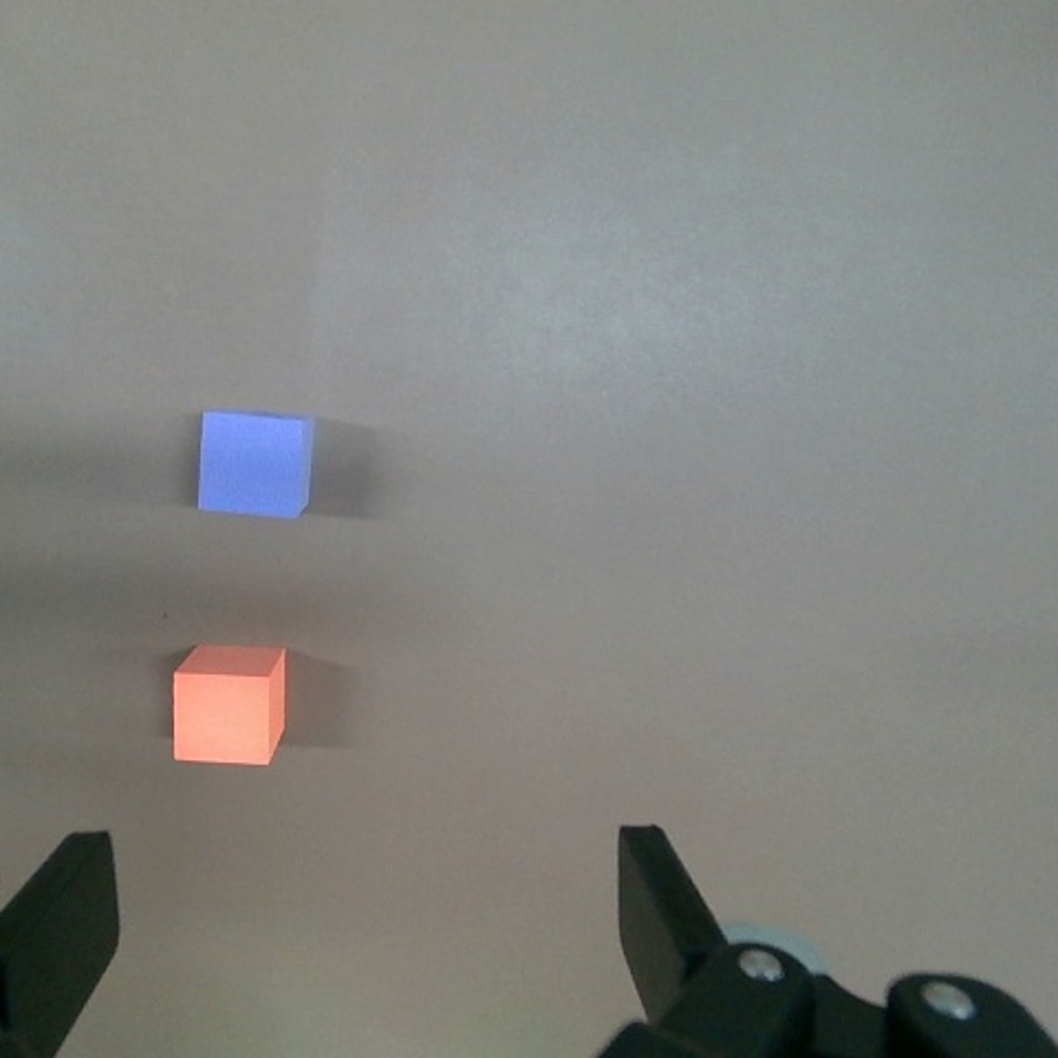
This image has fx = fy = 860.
Edge to edge, how wide is the blue block at (254, 468)? Roughly is fine. Tell me briefly. The blue block at (254, 468): about 6cm.
Please compute the straight-line distance between the orange block at (230, 688) and the blue block at (254, 468). Roughly is fine. Tell me briefly. Looks like 14cm.
